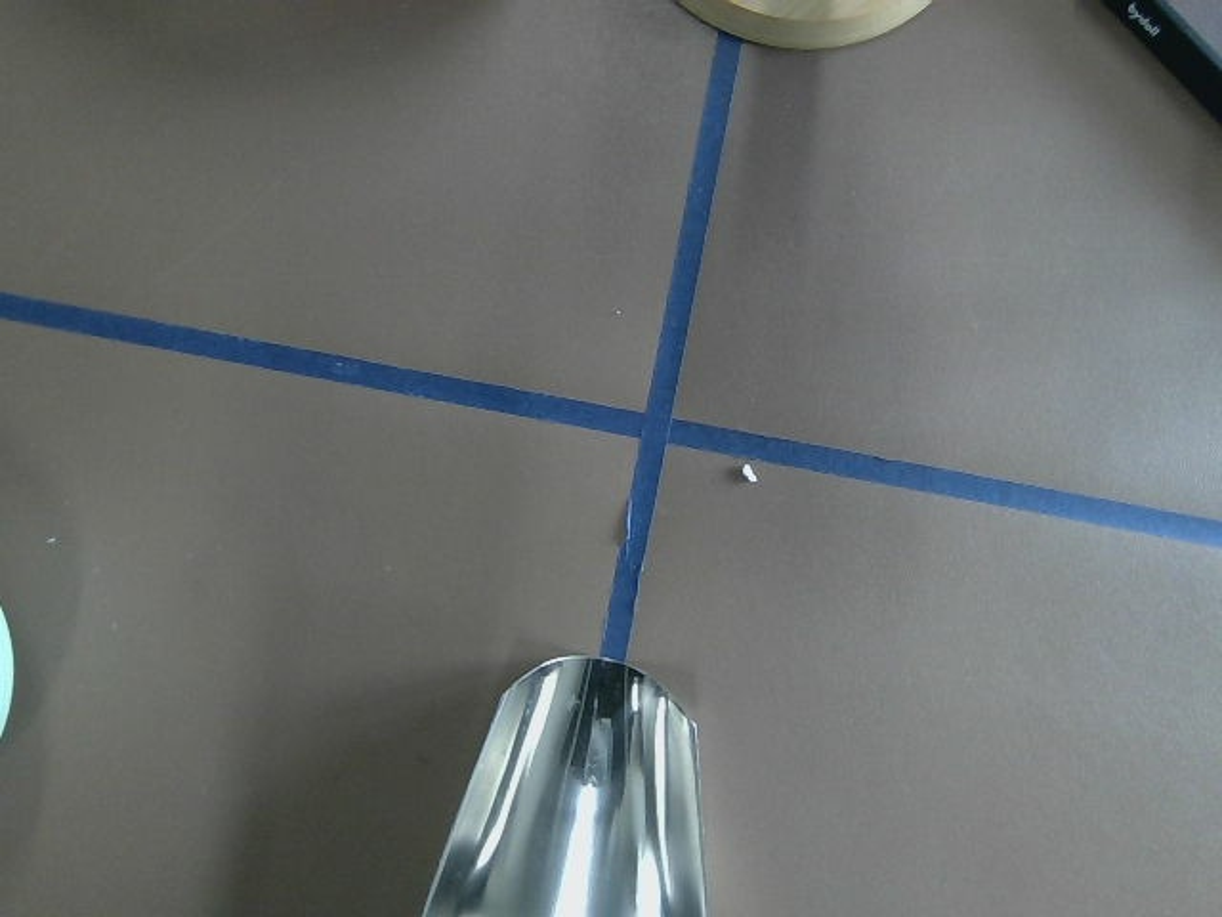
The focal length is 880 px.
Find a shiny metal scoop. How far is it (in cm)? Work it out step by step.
Pixel: (579, 816)
Endpoints: (468, 787), (697, 787)
Size in pixels = 697 - 468 = 229 px
True size ≈ 8.4 cm
Distance from the camera = focal length · true size / size in pixels = 880 · 8.4 / 229 = 32.3 cm
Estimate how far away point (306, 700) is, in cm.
33.1
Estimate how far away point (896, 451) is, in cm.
34.4
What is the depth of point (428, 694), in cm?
33.2
